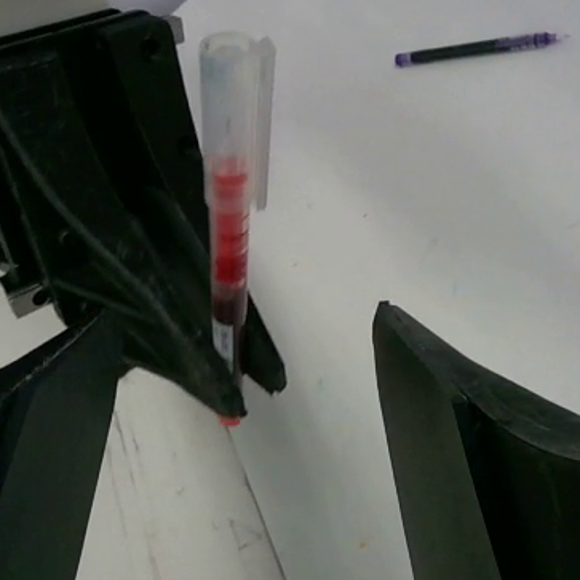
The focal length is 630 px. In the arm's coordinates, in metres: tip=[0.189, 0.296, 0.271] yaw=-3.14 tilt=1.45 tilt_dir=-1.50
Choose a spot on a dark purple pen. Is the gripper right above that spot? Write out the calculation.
Dark purple pen: at (532, 40)
Where the gripper would land: (506, 486)
Error right in the picture ≈ 0.078 m
Error up in the picture ≈ 0.274 m
Picture right, in the arm's axes = (cos(yaw), sin(yaw)) = (cos(-3.14), sin(-3.14)) = (-1.000, -0.002)
Picture up, in the arm's axes = (-sin(yaw), cos(yaw)) = (0.002, -1.000)
Move = error right × picture right + error up × picture up = 0.078 × (-1.000, -0.002) + 0.274 × (0.002, -1.000) = (-0.077, -0.274) m
New position = tip + move = (0.189, 0.296) + (-0.077, -0.274) = (0.112, 0.022) m
Length of the move = √((-0.077)² + (-0.274)²) = 0.285 m
Lined up (within 0.02 m)? 0.285 ≥ 0.02, so no
